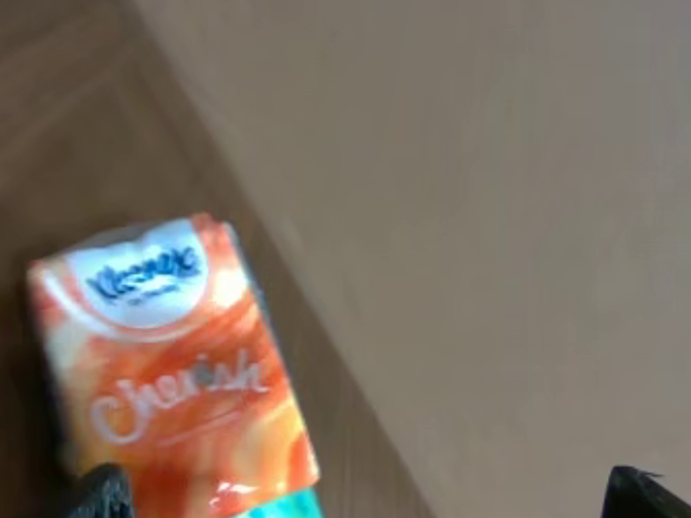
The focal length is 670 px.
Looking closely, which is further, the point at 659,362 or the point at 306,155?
the point at 659,362

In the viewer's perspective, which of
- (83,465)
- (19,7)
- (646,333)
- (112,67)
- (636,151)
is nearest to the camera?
(83,465)

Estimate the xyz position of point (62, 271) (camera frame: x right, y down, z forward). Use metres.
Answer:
(-0.070, 0.003, 0.168)

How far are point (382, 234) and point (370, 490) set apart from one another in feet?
0.486

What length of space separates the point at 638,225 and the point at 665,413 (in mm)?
141

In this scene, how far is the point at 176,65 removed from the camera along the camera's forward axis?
0.321 m

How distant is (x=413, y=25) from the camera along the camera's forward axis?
29.3cm

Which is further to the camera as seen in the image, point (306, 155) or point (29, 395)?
point (306, 155)

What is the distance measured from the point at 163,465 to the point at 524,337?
26.5 cm

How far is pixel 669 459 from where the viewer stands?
43.0cm

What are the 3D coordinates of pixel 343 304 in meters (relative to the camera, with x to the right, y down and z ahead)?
(-0.001, 0.025, 0.376)

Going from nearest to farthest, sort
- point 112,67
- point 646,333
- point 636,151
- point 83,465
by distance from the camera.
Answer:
point 83,465 < point 112,67 < point 636,151 < point 646,333

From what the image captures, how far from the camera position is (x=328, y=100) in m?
0.319

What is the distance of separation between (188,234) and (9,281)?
0.047 m

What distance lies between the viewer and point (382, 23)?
29.4cm

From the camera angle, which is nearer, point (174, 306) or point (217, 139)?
point (174, 306)

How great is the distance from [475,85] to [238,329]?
18.7 cm

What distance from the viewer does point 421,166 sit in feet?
1.078

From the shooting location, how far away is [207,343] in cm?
16.7

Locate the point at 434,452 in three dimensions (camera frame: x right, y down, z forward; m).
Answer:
(0.057, 0.123, 0.424)

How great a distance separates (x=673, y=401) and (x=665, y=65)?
213 millimetres

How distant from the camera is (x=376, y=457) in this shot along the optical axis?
0.409 metres

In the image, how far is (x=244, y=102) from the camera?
0.328 metres
